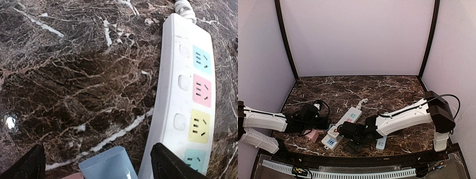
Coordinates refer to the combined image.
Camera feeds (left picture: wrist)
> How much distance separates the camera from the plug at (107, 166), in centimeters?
About 11 cm from the camera.
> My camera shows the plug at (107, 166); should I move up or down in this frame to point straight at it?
Looks like down.
